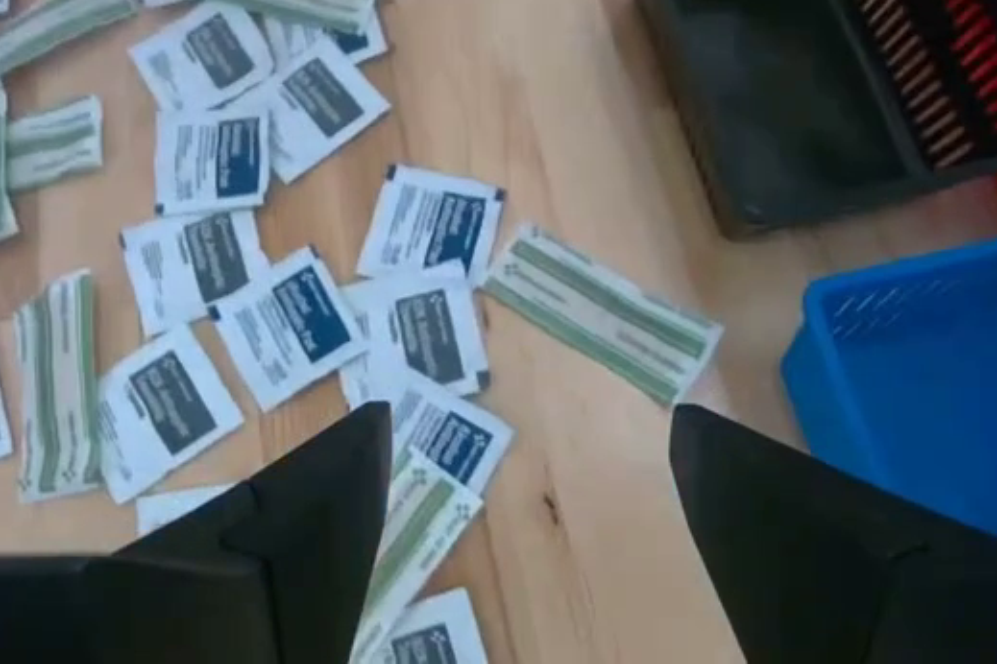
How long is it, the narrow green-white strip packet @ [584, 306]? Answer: around 8.8 cm
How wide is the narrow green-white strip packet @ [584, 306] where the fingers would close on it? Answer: around 3.3 cm
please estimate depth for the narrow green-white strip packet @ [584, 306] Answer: around 24.2 cm
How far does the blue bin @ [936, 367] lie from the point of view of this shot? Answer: around 22.6 cm
